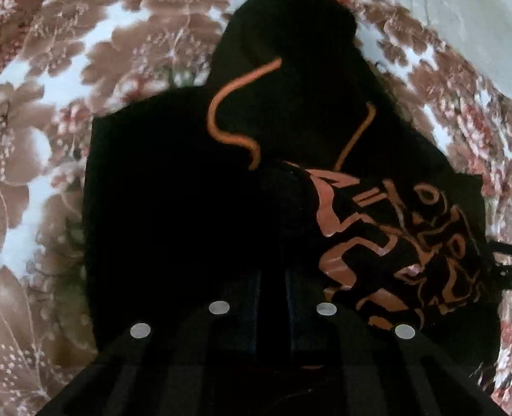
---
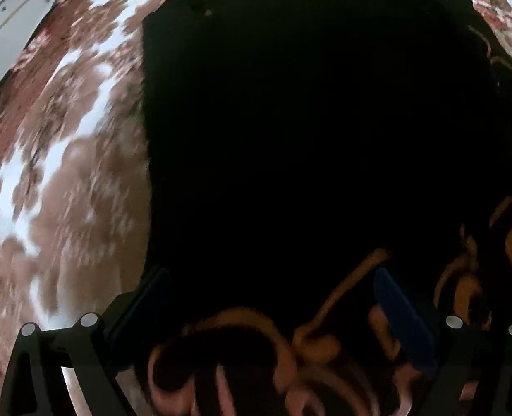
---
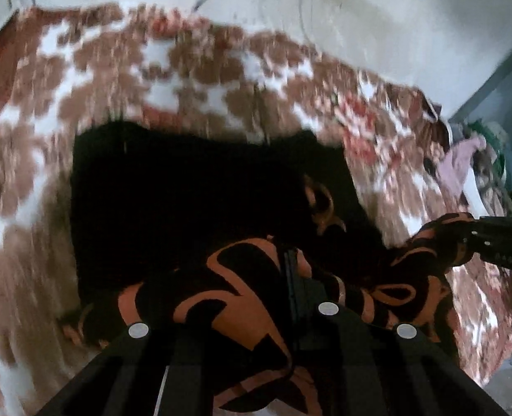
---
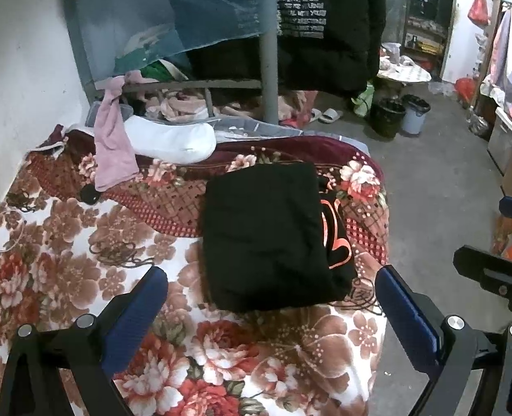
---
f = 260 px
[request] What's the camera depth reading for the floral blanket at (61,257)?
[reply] 569 millimetres
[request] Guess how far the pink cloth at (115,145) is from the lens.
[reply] 792 millimetres
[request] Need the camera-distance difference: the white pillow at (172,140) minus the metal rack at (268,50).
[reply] 142 millimetres
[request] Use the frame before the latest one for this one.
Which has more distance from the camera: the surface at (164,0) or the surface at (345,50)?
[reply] the surface at (345,50)
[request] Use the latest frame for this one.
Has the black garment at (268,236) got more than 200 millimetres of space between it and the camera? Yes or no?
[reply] yes
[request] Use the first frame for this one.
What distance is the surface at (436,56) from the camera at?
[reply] 463 millimetres
